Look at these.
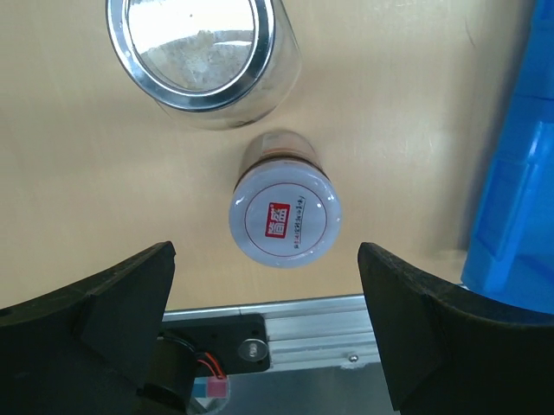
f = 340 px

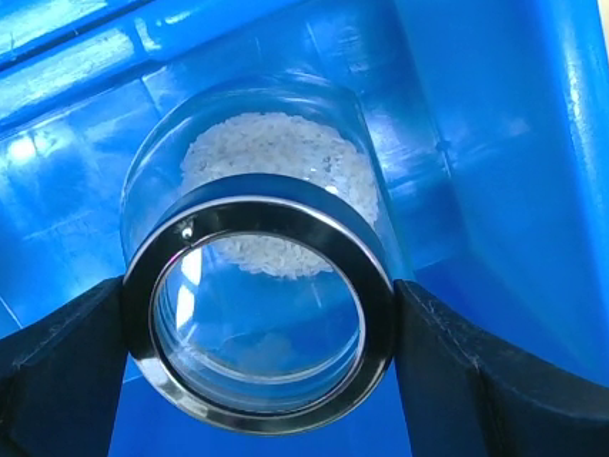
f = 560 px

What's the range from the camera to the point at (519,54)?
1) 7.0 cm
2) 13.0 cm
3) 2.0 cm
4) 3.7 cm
2) 13.0 cm
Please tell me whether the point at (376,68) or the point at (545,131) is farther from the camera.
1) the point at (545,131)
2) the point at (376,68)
2) the point at (376,68)
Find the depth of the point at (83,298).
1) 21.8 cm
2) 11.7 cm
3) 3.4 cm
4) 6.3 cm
2) 11.7 cm
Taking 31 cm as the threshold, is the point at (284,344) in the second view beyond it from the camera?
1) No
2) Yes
1) No
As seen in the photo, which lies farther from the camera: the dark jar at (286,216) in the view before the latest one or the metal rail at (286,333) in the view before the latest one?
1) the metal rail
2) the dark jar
1) the metal rail
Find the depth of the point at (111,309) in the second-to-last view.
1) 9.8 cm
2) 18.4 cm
1) 9.8 cm
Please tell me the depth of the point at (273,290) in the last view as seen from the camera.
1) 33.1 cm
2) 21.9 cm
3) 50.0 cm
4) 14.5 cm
4) 14.5 cm
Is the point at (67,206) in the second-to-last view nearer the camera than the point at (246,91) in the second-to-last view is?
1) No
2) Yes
1) No
